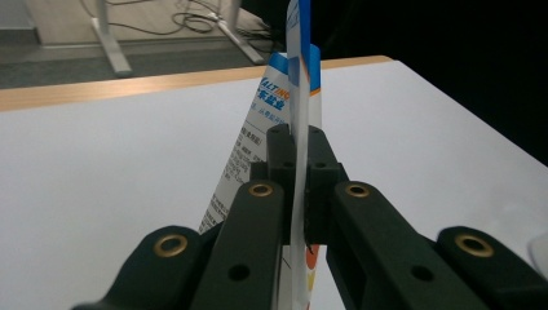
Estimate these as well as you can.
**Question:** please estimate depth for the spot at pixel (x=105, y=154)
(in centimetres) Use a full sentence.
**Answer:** Seen from the camera, the spot at pixel (x=105, y=154) lies at a depth of 22.1 cm.

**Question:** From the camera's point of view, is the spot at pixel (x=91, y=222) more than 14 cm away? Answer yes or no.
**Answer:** yes

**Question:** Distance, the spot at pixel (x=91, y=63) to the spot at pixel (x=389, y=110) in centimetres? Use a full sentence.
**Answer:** The straight-line distance between the spot at pixel (x=91, y=63) and the spot at pixel (x=389, y=110) is 139.2 cm.

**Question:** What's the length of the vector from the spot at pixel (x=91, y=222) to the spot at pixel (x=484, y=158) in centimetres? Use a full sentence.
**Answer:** The direct distance between the spot at pixel (x=91, y=222) and the spot at pixel (x=484, y=158) works out to 47.8 cm.

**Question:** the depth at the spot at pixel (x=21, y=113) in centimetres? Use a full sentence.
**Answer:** The spot at pixel (x=21, y=113) has a depth from the camera of 22.5 cm.

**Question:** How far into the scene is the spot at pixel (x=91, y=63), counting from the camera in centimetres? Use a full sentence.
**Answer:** The camera sees the spot at pixel (x=91, y=63) at a depth of 129.0 cm.

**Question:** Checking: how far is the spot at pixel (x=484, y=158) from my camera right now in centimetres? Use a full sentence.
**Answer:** The spot at pixel (x=484, y=158) has a depth from the camera of 40.1 cm.

